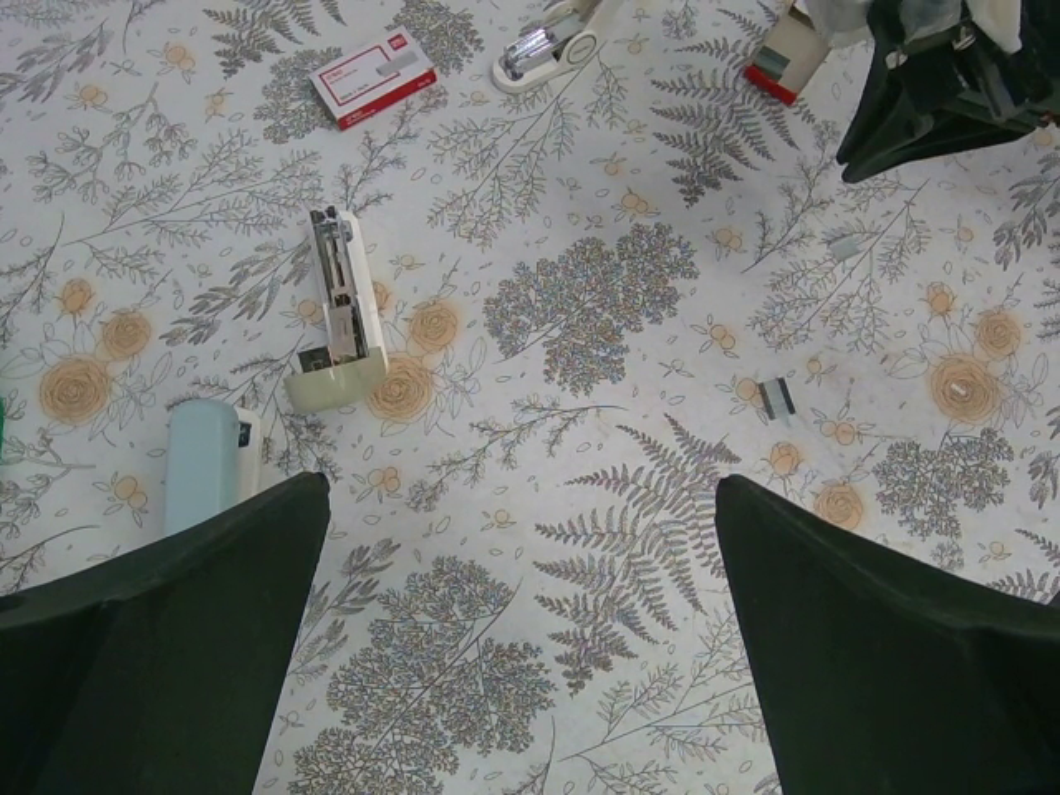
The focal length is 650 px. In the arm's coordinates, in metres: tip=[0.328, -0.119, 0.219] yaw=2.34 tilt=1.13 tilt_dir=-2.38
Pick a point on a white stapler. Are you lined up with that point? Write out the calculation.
White stapler: at (554, 45)
Going straight down, the gripper lands at: (514, 535)
Gap right in the picture ~ 0.021 m
Gap up in the picture ~ 0.293 m
Picture right, in the arm's axes = (cos(yaw), sin(yaw)) = (cos(2.34), sin(2.34)) = (-0.696, 0.718)
Picture up, in the arm's axes = (-sin(yaw), cos(yaw)) = (-0.718, -0.696)
Move = gap right * picture right + gap up * picture up = 0.021 * (-0.696, 0.718) + 0.293 * (-0.718, -0.696) = (-0.225, -0.189) m
Goal = tip + move = (0.328, -0.119) + (-0.225, -0.189) = (0.103, -0.308) m
Distance to move = sqrt((-0.225)**2 + (-0.189)**2) = 0.294 m
Lined up (within 0.02 m)? 0.294 >= 0.02, so no
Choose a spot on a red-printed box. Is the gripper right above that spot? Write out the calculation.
Red-printed box: at (391, 67)
Going straight down, the gripper lands at: (514, 535)
Gap right in the picture ~ -0.078 m
Gap up in the picture ~ 0.279 m
Picture right, in the arm's axes = (cos(yaw), sin(yaw)) = (cos(2.34), sin(2.34)) = (-0.696, 0.718)
Picture up, in the arm's axes = (-sin(yaw), cos(yaw)) = (-0.718, -0.696)
Move = gap right * picture right + gap up * picture up = -0.078 * (-0.696, 0.718) + 0.279 * (-0.718, -0.696) = (-0.146, -0.250) m
Goal = tip + move = (0.328, -0.119) + (-0.146, -0.250) = (0.182, -0.369) m
Distance to move = sqrt((-0.146)**2 + (-0.250)**2) = 0.290 m
Lined up (within 0.02 m)? 0.290 >= 0.02, so no
